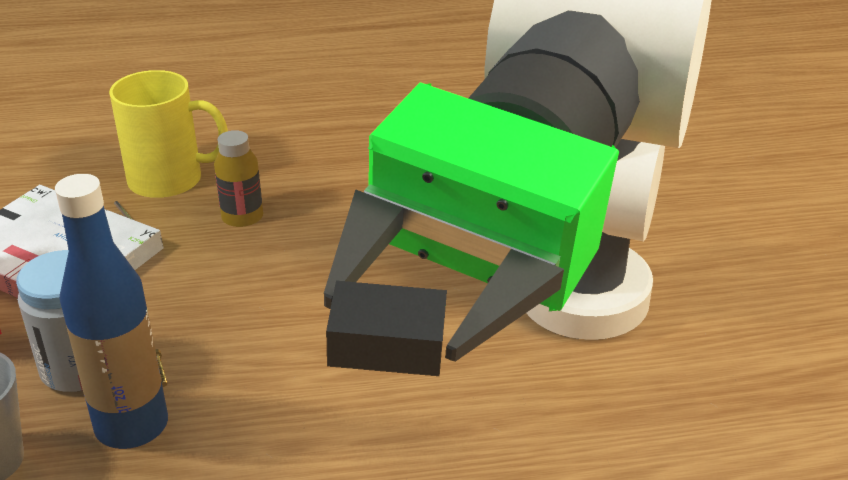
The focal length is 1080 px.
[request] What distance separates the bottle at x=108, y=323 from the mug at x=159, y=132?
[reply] 36.6 cm
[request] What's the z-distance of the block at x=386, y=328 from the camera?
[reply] 40.2 cm
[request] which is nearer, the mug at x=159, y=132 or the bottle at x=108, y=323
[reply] the bottle
